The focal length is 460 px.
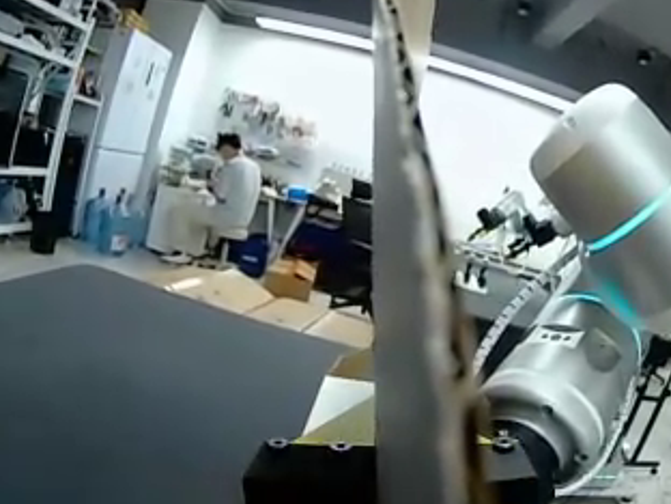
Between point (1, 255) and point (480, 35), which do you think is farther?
point (480, 35)

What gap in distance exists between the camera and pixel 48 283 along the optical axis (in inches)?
23.05

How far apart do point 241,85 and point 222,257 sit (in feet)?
7.133

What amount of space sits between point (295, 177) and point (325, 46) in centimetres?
158.4

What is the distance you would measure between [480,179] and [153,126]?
3.610 metres

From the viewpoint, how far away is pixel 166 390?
0.426 metres

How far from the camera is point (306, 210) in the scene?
4478 millimetres

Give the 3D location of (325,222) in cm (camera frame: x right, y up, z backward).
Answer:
(-9.4, 27.7, -433.0)

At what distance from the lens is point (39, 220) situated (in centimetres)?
289.6

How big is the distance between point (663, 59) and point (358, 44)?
3.503 meters

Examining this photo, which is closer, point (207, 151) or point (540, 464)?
point (540, 464)

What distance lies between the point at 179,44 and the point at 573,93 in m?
4.271

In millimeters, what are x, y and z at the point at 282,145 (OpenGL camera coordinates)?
(-602, 1181, -4964)

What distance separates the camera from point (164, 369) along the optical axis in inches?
18.43

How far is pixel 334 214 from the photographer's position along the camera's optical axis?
4.463 m

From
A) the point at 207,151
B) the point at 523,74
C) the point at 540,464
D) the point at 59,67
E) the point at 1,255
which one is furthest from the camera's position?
the point at 207,151

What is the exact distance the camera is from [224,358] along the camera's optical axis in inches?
21.38

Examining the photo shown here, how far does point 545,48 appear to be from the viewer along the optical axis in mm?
4057

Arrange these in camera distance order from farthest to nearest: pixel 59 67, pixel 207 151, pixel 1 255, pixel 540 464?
1. pixel 207 151
2. pixel 59 67
3. pixel 1 255
4. pixel 540 464

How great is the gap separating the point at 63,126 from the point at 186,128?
1.882 metres

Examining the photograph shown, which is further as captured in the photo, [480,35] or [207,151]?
[207,151]

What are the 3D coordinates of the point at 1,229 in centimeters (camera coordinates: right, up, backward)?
(-242.0, 13.2, -261.4)

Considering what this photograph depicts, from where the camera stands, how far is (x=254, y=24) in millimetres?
4939
